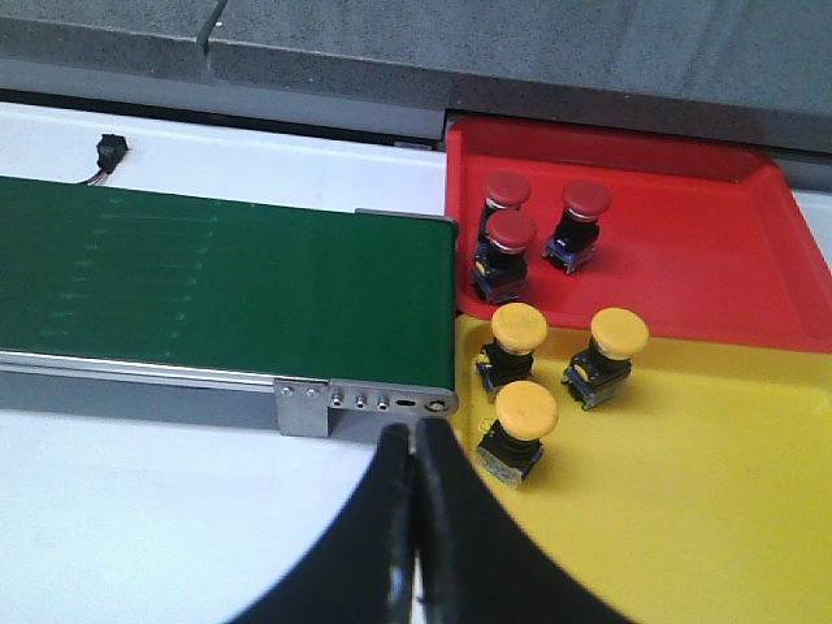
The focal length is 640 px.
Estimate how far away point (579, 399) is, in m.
0.476
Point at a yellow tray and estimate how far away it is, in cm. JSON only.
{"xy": [680, 497], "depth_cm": 43.3}
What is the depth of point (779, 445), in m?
0.466
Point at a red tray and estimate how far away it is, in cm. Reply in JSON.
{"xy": [709, 250], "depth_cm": 59.0}
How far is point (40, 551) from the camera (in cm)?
37.8
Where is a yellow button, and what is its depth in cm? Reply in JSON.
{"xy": [527, 406], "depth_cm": 38.2}
